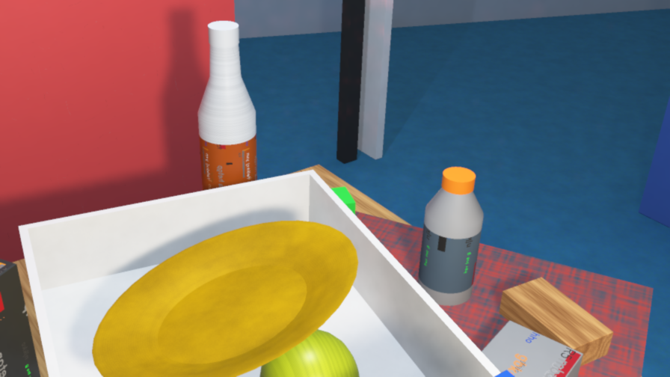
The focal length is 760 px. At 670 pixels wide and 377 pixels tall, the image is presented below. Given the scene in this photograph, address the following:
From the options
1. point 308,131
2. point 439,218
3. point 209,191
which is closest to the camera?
point 439,218

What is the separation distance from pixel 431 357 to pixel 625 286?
266mm

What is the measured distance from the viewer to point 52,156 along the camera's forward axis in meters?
1.01

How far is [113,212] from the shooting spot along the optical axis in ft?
2.40

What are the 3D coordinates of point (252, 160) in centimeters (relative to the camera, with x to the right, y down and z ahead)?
(-8.8, -3.0, 80.3)

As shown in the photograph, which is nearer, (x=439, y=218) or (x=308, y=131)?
(x=439, y=218)

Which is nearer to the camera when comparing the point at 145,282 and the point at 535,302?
the point at 145,282

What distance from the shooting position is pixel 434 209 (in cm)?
70.7

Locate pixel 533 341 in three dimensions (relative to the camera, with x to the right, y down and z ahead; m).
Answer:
(0.172, 0.133, 0.656)

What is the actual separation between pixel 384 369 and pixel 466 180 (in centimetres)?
18.5

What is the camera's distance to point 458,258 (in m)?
0.71

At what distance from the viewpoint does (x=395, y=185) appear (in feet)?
8.21

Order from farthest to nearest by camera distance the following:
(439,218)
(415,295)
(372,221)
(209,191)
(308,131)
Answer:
(308,131) → (372,221) → (209,191) → (439,218) → (415,295)

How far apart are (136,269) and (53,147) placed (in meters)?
0.32

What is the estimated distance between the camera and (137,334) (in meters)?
0.61

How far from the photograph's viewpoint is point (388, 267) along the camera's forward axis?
677 mm

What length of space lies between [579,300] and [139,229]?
44.6 centimetres

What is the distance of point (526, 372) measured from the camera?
0.62m

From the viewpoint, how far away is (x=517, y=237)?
224.9 centimetres

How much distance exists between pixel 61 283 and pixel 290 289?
26.8 centimetres

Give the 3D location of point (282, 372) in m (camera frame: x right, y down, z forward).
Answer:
(-0.037, 0.130, 0.533)

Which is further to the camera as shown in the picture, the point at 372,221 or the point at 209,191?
the point at 372,221

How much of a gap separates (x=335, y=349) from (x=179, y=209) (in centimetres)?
28.4
